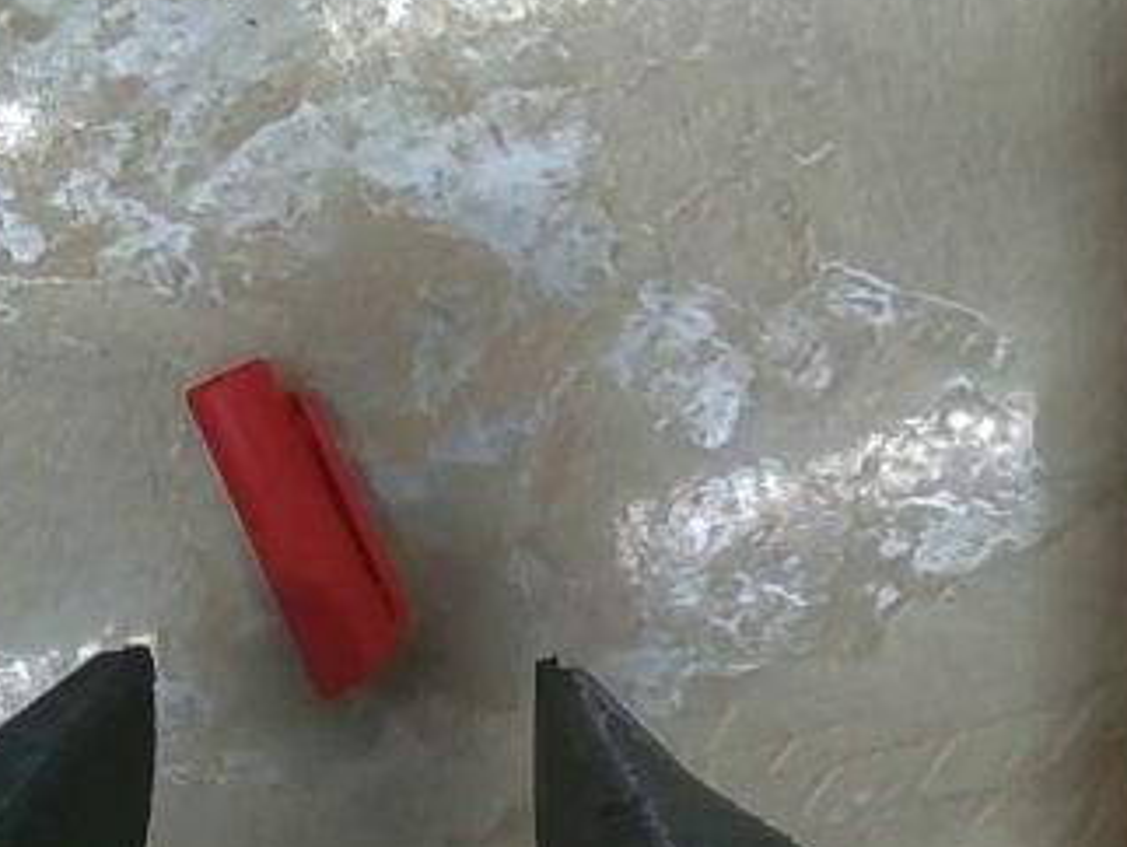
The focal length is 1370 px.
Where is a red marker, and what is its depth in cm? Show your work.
Location: (292, 481)
Edges: (241, 369), (375, 673)
Apparent size = sqrt((375 - 241)^2 + (673 - 369)^2) = 332 px
Physical size ≈ 4.1 cm
Depth = focal length * physical size / apparent size = 1370 * 4.1 / 332 = 16.9 cm
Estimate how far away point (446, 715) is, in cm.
17.9
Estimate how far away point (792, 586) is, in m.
0.17
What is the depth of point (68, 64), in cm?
16.4
